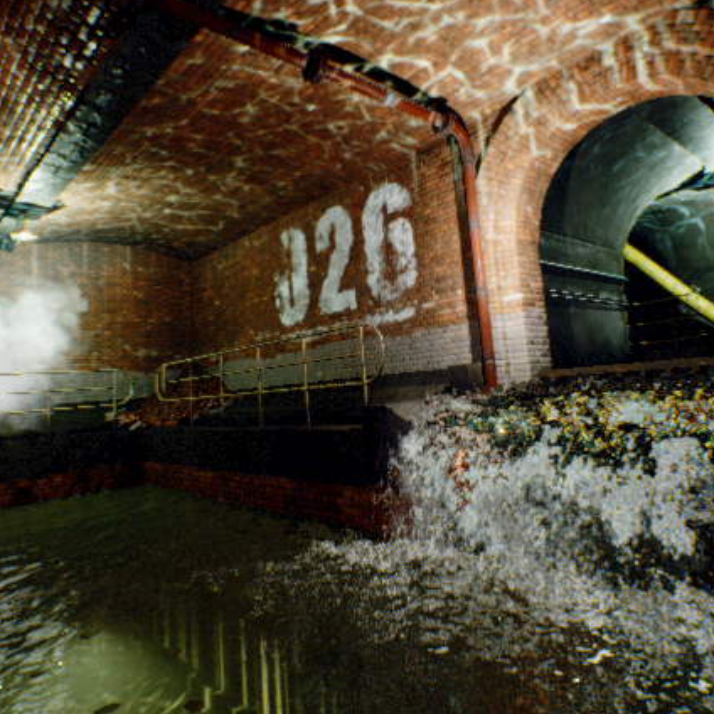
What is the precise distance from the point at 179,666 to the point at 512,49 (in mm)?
11542

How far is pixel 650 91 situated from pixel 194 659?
11694mm

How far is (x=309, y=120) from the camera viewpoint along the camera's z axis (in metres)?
8.31

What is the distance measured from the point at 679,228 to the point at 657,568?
12.8 metres

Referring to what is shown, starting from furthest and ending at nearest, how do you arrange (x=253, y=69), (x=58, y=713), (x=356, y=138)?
(x=58, y=713), (x=356, y=138), (x=253, y=69)

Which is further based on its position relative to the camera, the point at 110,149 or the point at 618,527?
the point at 110,149

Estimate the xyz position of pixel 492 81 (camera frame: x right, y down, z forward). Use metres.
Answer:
(1.90, -3.86, 7.16)

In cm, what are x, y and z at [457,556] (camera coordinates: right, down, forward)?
(105, 202, 571)

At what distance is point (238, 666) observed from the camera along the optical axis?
914 cm

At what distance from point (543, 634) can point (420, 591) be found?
1379mm

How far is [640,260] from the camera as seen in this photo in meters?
14.5

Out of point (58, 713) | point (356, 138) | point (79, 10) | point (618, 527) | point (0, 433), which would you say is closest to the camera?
point (618, 527)

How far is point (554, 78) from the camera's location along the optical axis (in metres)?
6.89

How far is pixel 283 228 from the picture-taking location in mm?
12032

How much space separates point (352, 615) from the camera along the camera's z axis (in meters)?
6.98

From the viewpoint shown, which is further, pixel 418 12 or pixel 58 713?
pixel 58 713

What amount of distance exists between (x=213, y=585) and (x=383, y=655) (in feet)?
14.0

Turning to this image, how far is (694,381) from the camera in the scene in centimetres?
624

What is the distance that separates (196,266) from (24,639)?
9245 millimetres

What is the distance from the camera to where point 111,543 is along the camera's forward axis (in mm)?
11672

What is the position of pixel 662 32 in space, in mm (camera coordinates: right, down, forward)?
(3571, -3791, 5866)

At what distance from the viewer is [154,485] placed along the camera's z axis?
11.8m
